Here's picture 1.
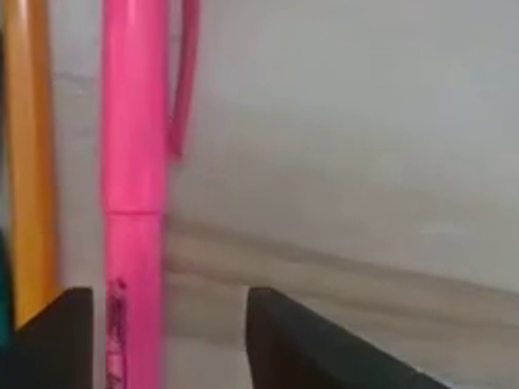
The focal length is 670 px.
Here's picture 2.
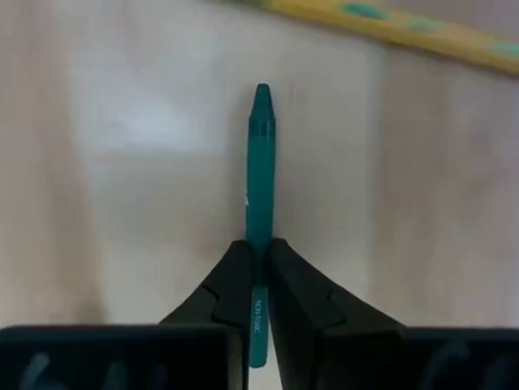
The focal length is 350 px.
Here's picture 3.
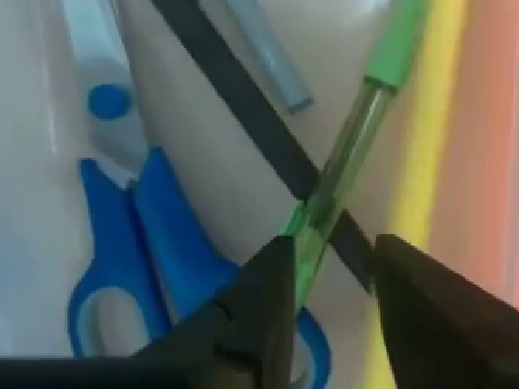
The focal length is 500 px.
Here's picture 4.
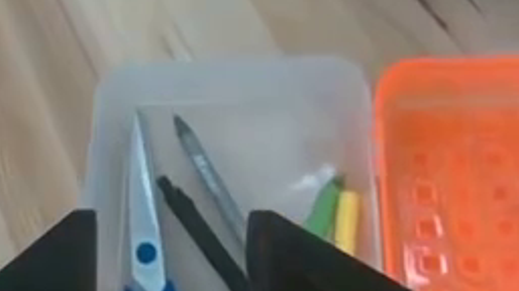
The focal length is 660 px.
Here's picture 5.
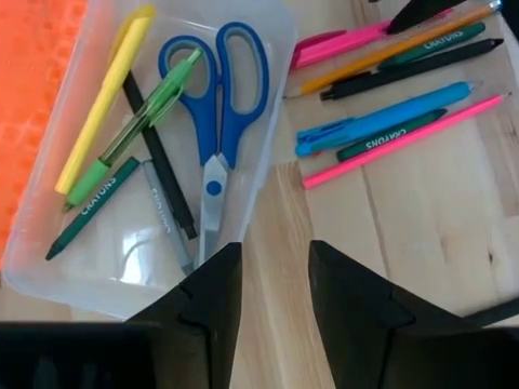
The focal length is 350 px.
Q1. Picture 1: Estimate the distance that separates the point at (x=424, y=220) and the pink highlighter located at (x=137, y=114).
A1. 2.1 in

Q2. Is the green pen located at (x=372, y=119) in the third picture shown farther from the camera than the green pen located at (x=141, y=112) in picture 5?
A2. no

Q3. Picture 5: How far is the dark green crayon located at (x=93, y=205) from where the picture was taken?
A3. 8.9 in

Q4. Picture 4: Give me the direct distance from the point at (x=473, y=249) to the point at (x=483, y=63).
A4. 3.4 in

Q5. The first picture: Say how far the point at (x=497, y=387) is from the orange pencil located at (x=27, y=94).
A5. 3.8 in

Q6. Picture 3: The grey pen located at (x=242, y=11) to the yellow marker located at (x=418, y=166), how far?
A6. 2.5 in

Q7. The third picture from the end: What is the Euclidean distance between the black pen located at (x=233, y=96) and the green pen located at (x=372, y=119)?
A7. 1.5 in

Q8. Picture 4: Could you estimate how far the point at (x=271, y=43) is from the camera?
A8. 14.6 in

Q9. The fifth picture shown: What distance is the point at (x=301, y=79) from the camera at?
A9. 10.2 in

